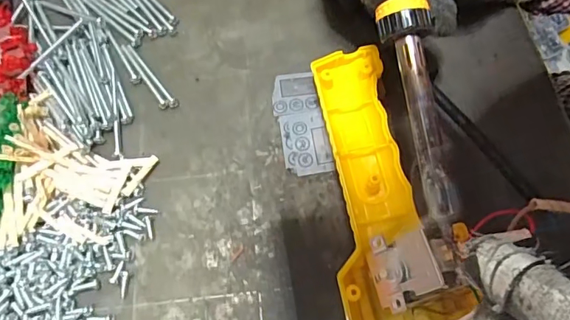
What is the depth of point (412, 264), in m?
0.21
